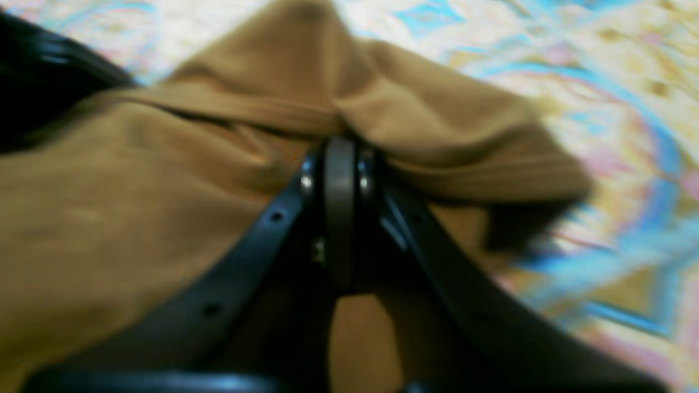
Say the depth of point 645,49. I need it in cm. 13.2 centimetres
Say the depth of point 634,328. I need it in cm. 9.1 centimetres
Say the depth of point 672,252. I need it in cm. 9.9 centimetres
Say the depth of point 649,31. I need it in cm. 13.5 centimetres
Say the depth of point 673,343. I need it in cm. 8.8 centimetres
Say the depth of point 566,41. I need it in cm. 14.0 centimetres
